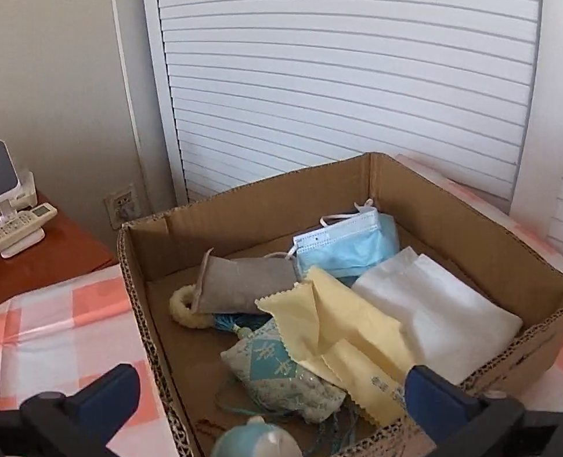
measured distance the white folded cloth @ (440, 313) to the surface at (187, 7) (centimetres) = 72
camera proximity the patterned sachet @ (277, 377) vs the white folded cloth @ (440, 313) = patterned sachet
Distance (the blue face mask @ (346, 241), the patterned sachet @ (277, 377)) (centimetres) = 14
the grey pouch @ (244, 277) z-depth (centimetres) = 33
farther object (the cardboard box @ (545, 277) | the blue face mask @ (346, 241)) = blue face mask
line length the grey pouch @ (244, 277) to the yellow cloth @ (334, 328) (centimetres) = 8
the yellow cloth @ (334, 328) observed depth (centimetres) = 29
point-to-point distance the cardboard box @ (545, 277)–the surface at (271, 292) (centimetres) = 20
